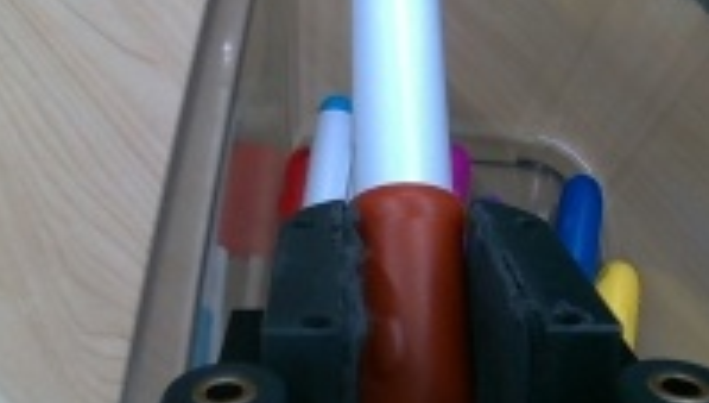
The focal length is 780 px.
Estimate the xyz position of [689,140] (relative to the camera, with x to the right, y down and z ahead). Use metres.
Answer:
(0.115, -0.021, 0.268)

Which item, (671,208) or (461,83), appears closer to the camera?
(671,208)

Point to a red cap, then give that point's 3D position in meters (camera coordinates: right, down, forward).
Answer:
[415, 379], at (0.007, 0.021, 0.089)

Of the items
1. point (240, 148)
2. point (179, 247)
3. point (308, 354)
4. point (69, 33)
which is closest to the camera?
point (308, 354)

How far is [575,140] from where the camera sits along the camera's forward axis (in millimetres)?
316

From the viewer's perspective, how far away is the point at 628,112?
292 mm

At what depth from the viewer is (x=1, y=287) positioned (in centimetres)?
26.5

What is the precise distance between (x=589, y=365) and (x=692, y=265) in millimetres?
226

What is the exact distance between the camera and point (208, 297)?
0.14m

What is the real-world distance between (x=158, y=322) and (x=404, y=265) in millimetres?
54

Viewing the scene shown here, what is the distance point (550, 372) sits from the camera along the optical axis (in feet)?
0.24

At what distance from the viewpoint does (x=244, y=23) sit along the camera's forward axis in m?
0.17

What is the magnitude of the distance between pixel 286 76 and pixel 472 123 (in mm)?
95

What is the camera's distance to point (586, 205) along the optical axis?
28.9 centimetres

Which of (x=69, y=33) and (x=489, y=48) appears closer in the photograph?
(x=489, y=48)

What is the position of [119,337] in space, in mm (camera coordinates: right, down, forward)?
(-80, 46, 261)

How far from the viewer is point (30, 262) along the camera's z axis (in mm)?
271
